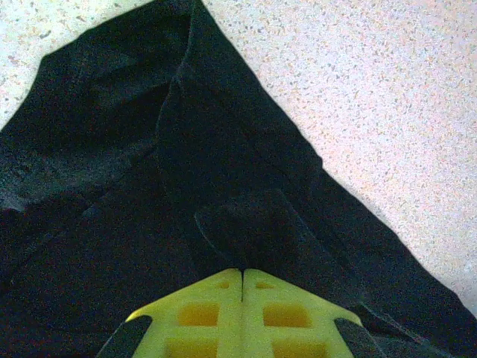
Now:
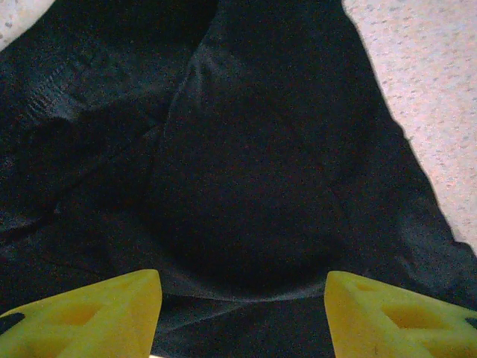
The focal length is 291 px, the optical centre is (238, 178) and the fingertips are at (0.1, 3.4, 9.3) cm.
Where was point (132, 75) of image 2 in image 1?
[65, 173]
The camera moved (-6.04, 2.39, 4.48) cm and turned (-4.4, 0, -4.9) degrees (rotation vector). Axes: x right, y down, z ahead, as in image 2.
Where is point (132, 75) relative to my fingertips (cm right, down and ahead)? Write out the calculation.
Match in image 1: (65, 173)
Lens distortion: small
Without the rotation = (65, 173) rotated by (4.4, 0, 4.9) degrees = (66, 136)
Parallax in x = 66 - 132 = -66 px
Pixels from centre = 66 - 238 = -172 px
Depth = (focal length × move right - pixels from centre × move ahead) / parallax = (291 × (-6.04) - (-172) × 4.48) / (-66) = (-1757.64 - (-770.56)) / (-66) = -987.08 / (-66) = 15.0 cm
Right of the camera = (x - centre x) × depth / focal length = (132 - 238) × 15.0 / 291 = -5.5 cm
Down from the camera = (y - centre y) × depth / focal length = (75 - 178) × 15.0 / 291 = -5.3 cm
From the fingertips = (right, down, depth) - fingertips = (-5.5, -5.3, 15.0) - (0.1, 3.4, 9.3) = (-5.6, -8.7, 5.7) cm
If I closed now, would that point be between the fingertips? no
